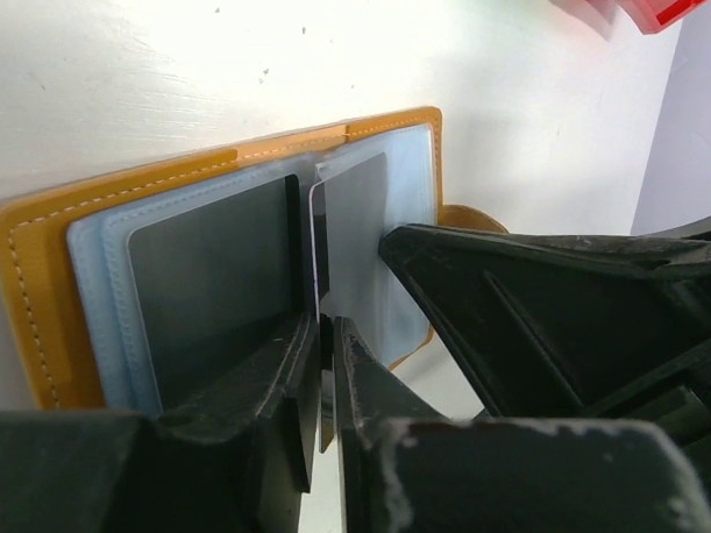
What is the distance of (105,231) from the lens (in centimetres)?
9.5

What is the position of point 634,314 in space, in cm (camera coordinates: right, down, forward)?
(7.7, 1.3, 14.1)

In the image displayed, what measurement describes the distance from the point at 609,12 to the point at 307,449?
368 millimetres

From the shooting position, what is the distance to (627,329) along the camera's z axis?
0.467ft

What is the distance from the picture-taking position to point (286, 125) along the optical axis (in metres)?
0.135

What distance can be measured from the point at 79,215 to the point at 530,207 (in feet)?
0.904

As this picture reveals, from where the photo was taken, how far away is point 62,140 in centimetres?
9.1

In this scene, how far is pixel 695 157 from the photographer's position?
62.9 centimetres

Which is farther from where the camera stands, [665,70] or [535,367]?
[665,70]

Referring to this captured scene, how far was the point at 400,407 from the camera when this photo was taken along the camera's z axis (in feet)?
0.260

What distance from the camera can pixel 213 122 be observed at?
0.383 feet

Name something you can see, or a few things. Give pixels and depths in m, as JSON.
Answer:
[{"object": "dark grey credit card", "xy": [201, 274], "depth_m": 0.115}, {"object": "card holder", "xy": [36, 288], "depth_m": 0.091}]

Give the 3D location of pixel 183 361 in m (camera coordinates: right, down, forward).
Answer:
(-0.040, 0.022, 0.117)

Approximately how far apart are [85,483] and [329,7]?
137 millimetres

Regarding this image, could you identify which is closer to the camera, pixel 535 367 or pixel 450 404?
pixel 535 367

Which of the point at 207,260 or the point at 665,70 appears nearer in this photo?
the point at 207,260

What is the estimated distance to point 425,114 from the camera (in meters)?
0.188

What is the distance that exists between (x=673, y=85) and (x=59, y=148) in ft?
2.378
